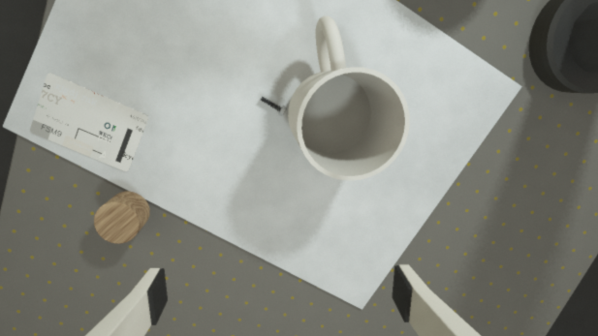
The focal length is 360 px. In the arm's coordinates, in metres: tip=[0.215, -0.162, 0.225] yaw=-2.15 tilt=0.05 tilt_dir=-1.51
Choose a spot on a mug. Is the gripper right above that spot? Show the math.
Mug: at (347, 113)
Where the gripper would land: (271, 187)
Gap right in the image ≈ 0.066 m
Gap up in the image ≈ 0.065 m
Image right, in the arm's axes = (cos(yaw), sin(yaw)) = (cos(-2.15), sin(-2.15)) = (-0.547, -0.837)
Image up, in the arm's axes = (-sin(yaw), cos(yaw)) = (0.837, -0.547)
Move = gap right × image right + gap up × image up = 0.066 × (-0.547, -0.837) + 0.065 × (0.837, -0.547) = (0.018, -0.091) m
Target = tip + move = (0.215, -0.162) + (0.018, -0.091) = (0.233, -0.253) m
Length of the move = √(0.018² + (-0.091)²) = 0.093 m
Lined up (within 0.02 m)? 0.093 ≥ 0.02, so no
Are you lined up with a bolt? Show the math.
Bolt: at (274, 106)
Where the gripper would land: (271, 187)
Gap right in the image ≈ 0.005 m
Gap up in the image ≈ 0.073 m
Image right, in the arm's axes = (cos(yaw), sin(yaw)) = (cos(-2.15), sin(-2.15)) = (-0.547, -0.837)
Image up, in the arm's axes = (-sin(yaw), cos(yaw)) = (0.837, -0.547)
Move = gap right × image right + gap up × image up = 0.005 × (-0.547, -0.837) + 0.073 × (0.837, -0.547) = (0.058, -0.044) m
Target = tip + move = (0.215, -0.162) + (0.058, -0.044) = (0.273, -0.206) m
Length of the move = √(0.058² + (-0.044)²) = 0.073 m
Lined up (within 0.02 m)? 0.073 ≥ 0.02, so no
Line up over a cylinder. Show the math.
Cylinder: at (121, 217)
Where the gripper would land: (271, 187)
Gap right in the image ≈ -0.123 m
Gap up in the image ≈ -0.013 m
Image right, in the arm's axes = (cos(yaw), sin(yaw)) = (cos(-2.15), sin(-2.15)) = (-0.547, -0.837)
Image up, in the arm's axes = (-sin(yaw), cos(yaw)) = (0.837, -0.547)
Move = gap right × image right + gap up × image up = -0.123 × (-0.547, -0.837) + (-0.013) × (0.837, -0.547) = (0.056, 0.110) m
Target = tip + move = (0.215, -0.162) + (0.056, 0.110) = (0.271, -0.052) m
Length of the move = √(0.056² + 0.110²) = 0.123 m
Lined up to begin with (within 0.02 m)? 0.123 ≥ 0.02, so no
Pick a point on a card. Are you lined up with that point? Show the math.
Card: at (88, 122)
Where the gripper would land: (271, 187)
Gap right in the image ≈ -0.153 m
Gap up in the image ≈ 0.062 m
Image right, in the arm's axes = (cos(yaw), sin(yaw)) = (cos(-2.15), sin(-2.15)) = (-0.547, -0.837)
Image up, in the arm's axes = (-sin(yaw), cos(yaw)) = (0.837, -0.547)
Move = gap right × image right + gap up × image up = -0.153 × (-0.547, -0.837) + 0.062 × (0.837, -0.547) = (0.136, 0.094) m
Target = tip + move = (0.215, -0.162) + (0.136, 0.094) = (0.351, -0.068) m
Length of the move = √(0.136² + 0.094²) = 0.165 m
Lined up (within 0.02 m)? 0.165 ≥ 0.02, so no
